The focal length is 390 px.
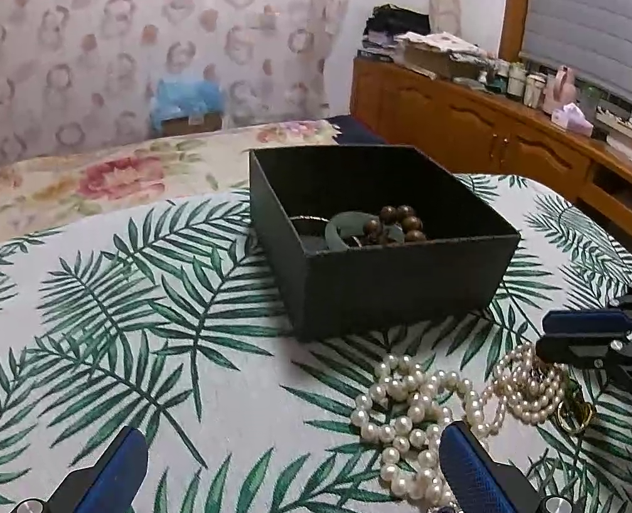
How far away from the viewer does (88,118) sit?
64.74 inches

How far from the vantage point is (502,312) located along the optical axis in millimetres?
227

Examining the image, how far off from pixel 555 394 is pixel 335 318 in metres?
0.128

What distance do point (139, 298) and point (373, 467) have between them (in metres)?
0.158

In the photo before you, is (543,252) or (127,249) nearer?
(127,249)

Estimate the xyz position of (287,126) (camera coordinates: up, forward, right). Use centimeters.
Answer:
(49.4, 140.5, -10.3)

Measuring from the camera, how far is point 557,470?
0.138 meters

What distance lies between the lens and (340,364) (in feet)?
0.602

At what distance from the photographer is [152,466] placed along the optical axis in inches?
5.09

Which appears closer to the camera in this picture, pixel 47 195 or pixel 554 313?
pixel 554 313

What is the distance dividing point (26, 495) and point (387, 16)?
233.4cm

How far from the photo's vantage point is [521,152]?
1.294 metres

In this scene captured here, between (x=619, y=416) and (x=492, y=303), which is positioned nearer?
(x=619, y=416)

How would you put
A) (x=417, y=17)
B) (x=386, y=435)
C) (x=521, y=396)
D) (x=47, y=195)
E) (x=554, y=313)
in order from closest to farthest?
(x=386, y=435) < (x=521, y=396) < (x=554, y=313) < (x=47, y=195) < (x=417, y=17)

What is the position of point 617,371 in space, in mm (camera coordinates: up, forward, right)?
(-47, 140, 148)

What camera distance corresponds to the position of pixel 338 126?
4.769ft

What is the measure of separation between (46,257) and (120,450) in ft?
0.695

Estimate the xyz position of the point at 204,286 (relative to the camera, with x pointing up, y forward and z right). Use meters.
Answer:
(-0.017, 0.221, -0.066)

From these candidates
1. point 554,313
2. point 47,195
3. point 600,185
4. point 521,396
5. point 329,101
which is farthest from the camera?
point 329,101

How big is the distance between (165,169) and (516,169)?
1240 millimetres

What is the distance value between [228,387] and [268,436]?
0.102ft

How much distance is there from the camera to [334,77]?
2.145m

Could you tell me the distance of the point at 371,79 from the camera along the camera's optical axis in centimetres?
204.0
